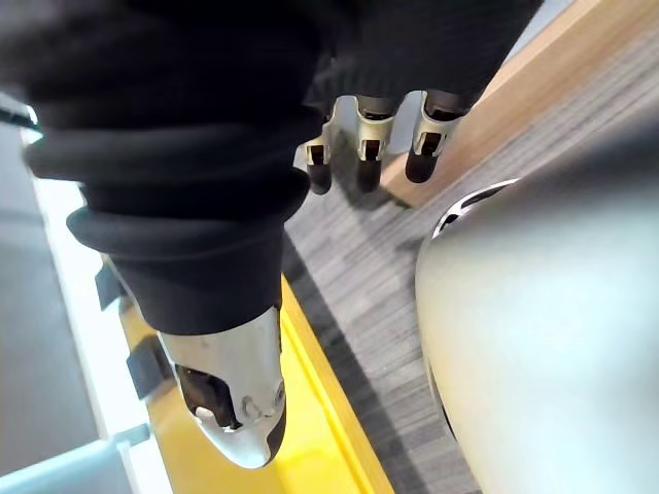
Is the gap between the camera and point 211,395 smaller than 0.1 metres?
Yes.

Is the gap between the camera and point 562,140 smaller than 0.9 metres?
Yes.

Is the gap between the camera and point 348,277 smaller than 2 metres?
Yes.

